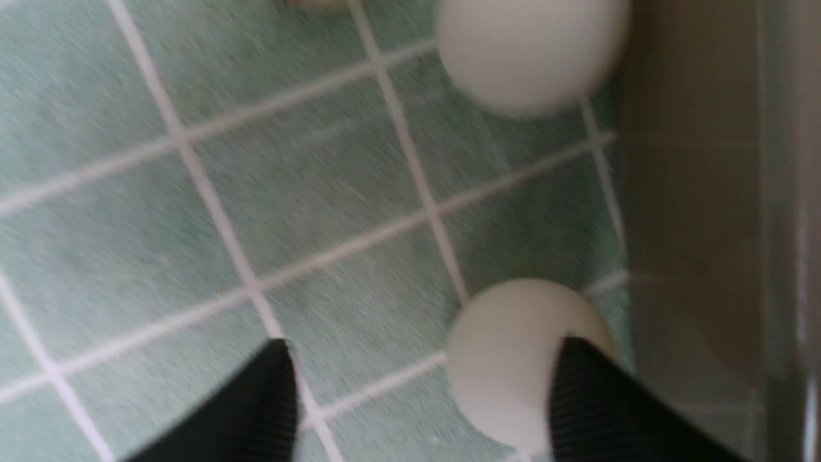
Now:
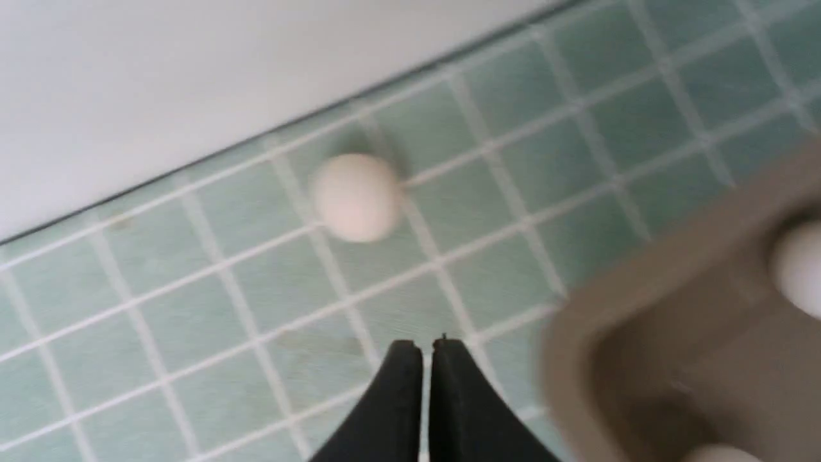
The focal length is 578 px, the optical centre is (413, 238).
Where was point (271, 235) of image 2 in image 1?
out of view
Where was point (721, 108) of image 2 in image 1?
out of view
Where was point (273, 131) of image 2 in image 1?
out of view
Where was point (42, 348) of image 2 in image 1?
out of view
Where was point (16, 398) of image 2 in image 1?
out of view
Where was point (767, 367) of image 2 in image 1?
out of view
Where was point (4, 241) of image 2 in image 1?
out of view
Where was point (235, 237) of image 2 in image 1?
out of view
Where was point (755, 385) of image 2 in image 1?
out of view
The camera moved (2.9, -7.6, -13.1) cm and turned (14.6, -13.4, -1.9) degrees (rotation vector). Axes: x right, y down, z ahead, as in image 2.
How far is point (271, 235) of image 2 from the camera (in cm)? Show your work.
Match in image 1: out of view, so can't triangulate
Estimated depth ~ 26.9 cm
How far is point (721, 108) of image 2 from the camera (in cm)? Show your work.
Match in image 1: out of view, so can't triangulate
Estimated depth ~ 27.2 cm
